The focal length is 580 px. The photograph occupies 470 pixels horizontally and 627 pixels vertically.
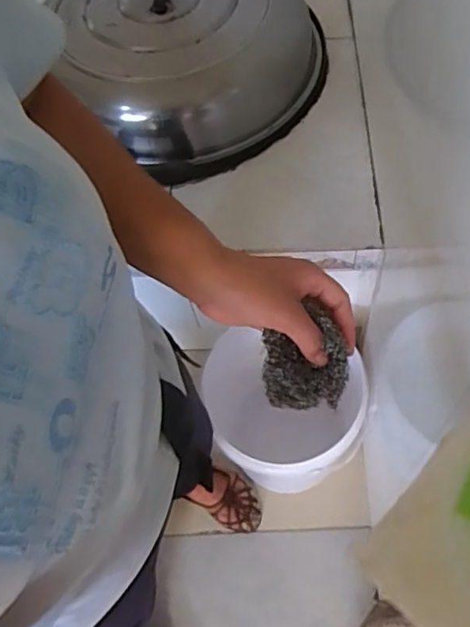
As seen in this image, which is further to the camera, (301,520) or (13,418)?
(301,520)

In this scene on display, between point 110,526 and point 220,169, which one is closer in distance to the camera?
point 110,526

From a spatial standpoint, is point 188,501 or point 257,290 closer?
point 257,290

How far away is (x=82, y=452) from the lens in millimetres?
360

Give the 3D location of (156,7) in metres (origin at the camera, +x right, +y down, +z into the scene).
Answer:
(-0.133, -0.518, 0.928)

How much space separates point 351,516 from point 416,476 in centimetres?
15.9

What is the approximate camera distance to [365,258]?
891mm

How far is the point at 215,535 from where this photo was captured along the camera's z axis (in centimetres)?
128.4

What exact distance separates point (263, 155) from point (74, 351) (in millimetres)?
758

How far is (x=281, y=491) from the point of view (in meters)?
1.294

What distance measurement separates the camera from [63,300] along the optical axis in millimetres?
284

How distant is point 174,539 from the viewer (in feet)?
4.252

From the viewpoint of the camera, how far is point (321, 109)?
1.008 m

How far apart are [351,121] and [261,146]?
168mm

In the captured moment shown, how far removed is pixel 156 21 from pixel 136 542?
2.649 feet

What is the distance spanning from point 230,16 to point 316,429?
737 mm

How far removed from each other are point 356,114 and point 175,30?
34.5cm

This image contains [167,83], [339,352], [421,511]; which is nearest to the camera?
[339,352]

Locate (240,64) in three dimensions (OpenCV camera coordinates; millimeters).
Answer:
(9, -429, 944)

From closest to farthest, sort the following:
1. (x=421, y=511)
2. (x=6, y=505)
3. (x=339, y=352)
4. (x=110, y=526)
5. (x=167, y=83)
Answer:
(x=6, y=505) → (x=110, y=526) → (x=339, y=352) → (x=167, y=83) → (x=421, y=511)

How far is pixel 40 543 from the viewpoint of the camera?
285 millimetres

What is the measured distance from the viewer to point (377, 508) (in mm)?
1211

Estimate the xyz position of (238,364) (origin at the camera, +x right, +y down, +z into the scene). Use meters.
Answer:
(0.009, 0.093, 1.143)
